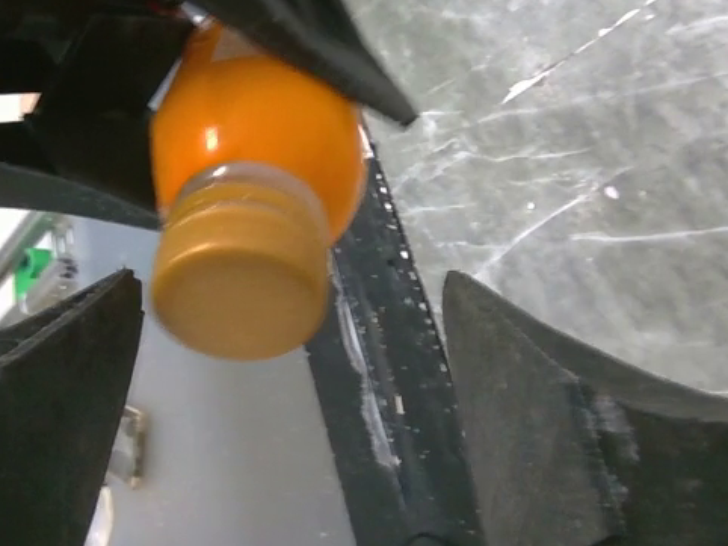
1. How far apart sideways are the gripper tips and the cap at pixel x=239, y=279, and in what direction? No need to be exact.
0.01 m left.
2. What's the fingertip-to-target distance if the target is the stubby orange bottle at pixel x=257, y=144? No need to be exact.
Approx. 0.04 m.
